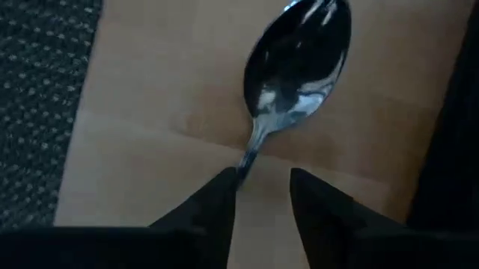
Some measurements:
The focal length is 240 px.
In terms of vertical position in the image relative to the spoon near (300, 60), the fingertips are further down.
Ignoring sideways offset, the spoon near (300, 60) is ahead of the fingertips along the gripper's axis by 2 cm.
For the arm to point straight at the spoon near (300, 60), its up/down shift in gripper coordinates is 5 cm up.
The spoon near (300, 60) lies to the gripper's right.
